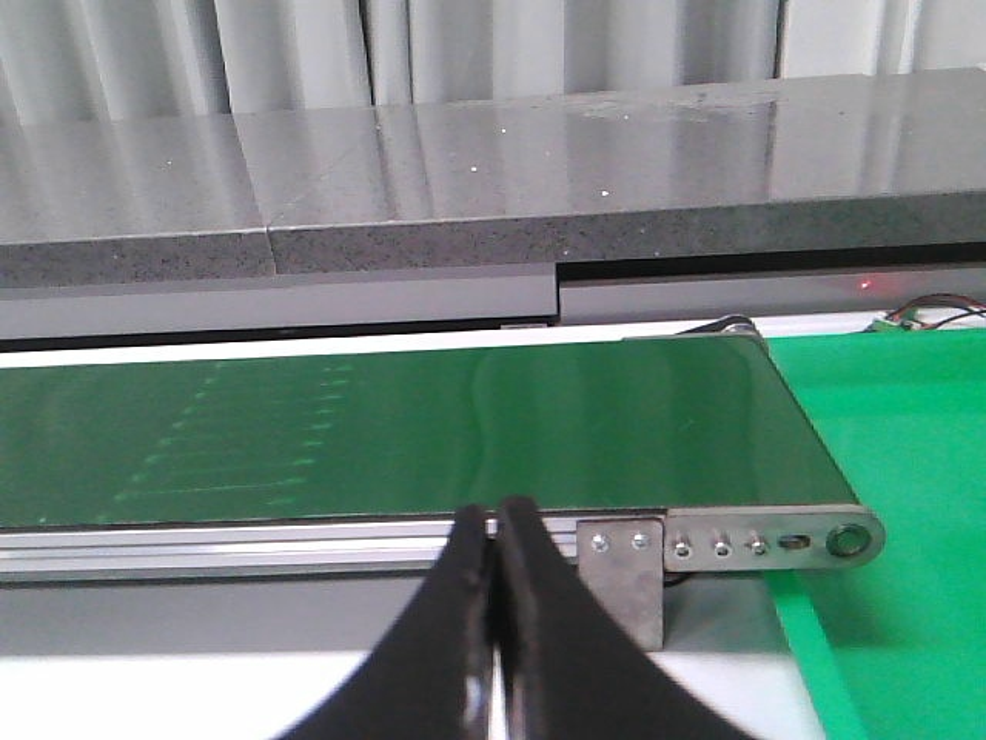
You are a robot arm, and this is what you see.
When the green conveyor belt near (888,632) is dragged toward the photo's centre, which side of it leads, left or right? left
Sweeping the gripper from the image's left edge toward its right edge, which object does it meet first, the metal bracket near (621,551) or the green conveyor belt near (888,632)? the metal bracket
